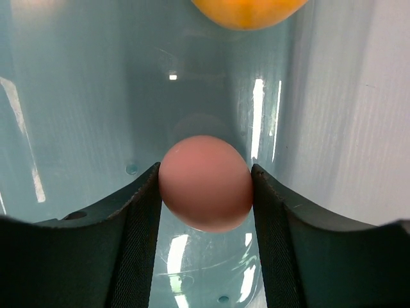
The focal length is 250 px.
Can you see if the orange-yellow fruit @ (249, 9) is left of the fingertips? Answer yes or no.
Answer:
No
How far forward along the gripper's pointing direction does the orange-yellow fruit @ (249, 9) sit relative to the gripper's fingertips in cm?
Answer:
Roughly 2.0 centimetres
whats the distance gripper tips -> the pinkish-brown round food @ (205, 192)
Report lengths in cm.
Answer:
Roughly 2.5 centimetres
